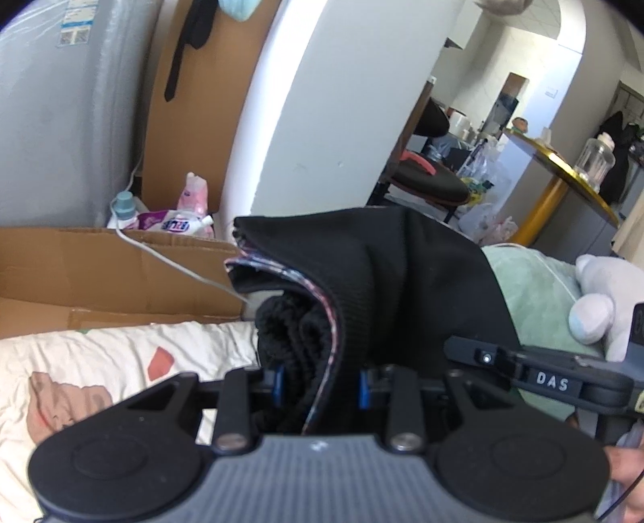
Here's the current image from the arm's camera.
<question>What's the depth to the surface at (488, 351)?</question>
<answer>16.2 cm</answer>
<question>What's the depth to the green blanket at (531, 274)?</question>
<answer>40.4 cm</answer>
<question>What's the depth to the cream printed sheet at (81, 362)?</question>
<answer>44.0 cm</answer>
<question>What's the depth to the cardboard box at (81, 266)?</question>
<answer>47.4 cm</answer>
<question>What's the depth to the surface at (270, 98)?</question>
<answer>45.0 cm</answer>
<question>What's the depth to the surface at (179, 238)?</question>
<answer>51.6 cm</answer>
